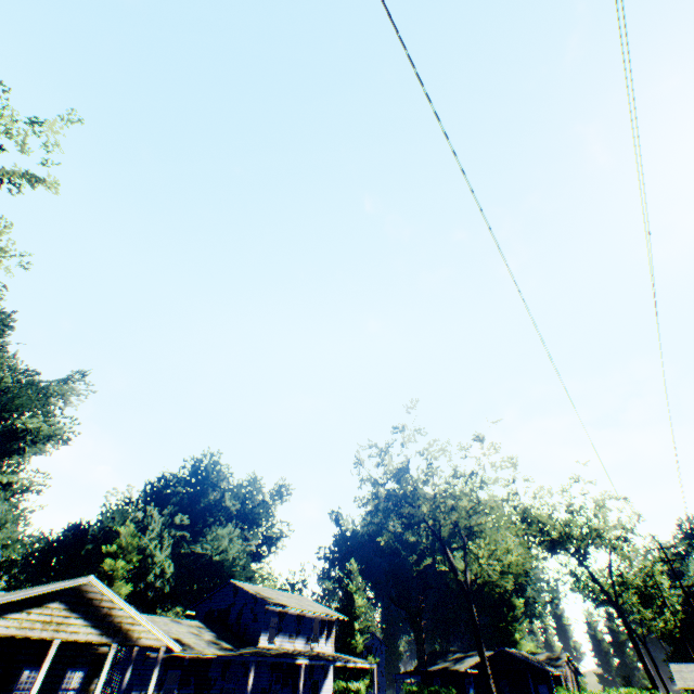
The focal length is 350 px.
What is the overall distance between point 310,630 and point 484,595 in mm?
54369

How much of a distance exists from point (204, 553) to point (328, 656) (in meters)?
25.2

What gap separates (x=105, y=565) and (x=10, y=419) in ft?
64.7

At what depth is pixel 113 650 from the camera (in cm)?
1606

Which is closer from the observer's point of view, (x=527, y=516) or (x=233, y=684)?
(x=233, y=684)

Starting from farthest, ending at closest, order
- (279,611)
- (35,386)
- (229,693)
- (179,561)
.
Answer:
1. (179,561)
2. (35,386)
3. (279,611)
4. (229,693)

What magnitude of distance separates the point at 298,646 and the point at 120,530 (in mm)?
22992

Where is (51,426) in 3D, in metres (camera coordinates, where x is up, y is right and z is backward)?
(-9.08, -33.66, -39.53)

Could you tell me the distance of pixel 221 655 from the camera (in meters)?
25.0

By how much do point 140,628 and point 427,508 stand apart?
26323 mm

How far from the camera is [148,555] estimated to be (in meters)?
41.4

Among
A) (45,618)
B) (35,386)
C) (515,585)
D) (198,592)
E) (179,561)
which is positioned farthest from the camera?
(515,585)

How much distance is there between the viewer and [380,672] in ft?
233

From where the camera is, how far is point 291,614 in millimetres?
32875

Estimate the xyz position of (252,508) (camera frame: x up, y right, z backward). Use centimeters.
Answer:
(-2568, -1513, -5534)

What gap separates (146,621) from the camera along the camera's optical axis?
17.0 meters

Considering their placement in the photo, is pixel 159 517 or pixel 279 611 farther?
pixel 159 517

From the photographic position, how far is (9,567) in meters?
59.7

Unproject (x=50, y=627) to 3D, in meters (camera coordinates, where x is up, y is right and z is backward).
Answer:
(-11.90, -12.59, -14.73)

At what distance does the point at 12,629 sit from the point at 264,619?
2178 centimetres

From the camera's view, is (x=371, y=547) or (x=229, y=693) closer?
(x=229, y=693)

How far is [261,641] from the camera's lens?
29.6m

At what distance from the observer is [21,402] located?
1553 inches
